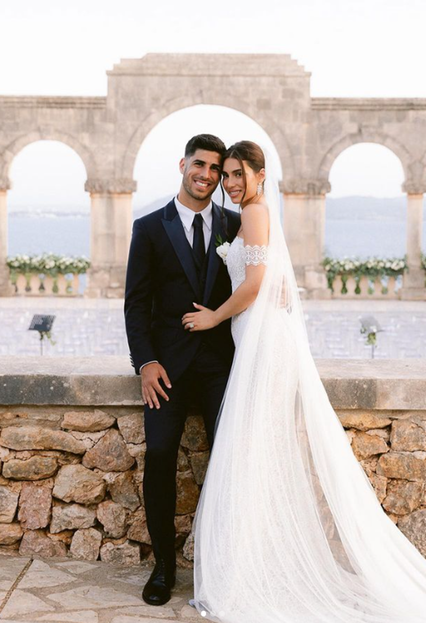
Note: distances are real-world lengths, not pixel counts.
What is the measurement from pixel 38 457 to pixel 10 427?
0.19m

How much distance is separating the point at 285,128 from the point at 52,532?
17.4 m

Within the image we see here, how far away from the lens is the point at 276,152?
20.8 metres

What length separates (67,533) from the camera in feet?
12.7

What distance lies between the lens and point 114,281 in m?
20.1

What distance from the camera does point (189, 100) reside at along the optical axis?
20.0 m

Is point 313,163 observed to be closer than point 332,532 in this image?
No

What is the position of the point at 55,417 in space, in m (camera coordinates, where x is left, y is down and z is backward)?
(0.75, 0.51, -3.85)

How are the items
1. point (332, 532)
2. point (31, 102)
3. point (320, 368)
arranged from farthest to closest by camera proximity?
point (31, 102)
point (320, 368)
point (332, 532)

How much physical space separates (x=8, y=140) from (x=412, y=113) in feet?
33.2

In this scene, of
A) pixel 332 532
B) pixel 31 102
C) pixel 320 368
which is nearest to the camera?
pixel 332 532

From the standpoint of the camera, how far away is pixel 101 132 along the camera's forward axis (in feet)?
65.8

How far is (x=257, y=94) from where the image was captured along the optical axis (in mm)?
19922

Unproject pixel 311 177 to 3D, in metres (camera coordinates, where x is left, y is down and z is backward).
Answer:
(-2.46, -3.35, -20.14)

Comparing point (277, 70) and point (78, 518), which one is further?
point (277, 70)

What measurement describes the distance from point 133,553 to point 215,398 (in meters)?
0.90

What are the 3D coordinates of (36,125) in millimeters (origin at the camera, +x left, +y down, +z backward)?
(4402, -4655, -20062)

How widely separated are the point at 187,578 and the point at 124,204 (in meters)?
17.1

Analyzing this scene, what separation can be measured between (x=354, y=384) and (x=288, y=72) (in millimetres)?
17525

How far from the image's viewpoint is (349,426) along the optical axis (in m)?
3.77

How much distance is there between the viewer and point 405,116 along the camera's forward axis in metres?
20.1

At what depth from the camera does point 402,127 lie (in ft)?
65.9

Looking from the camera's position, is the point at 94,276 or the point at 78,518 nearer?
the point at 78,518
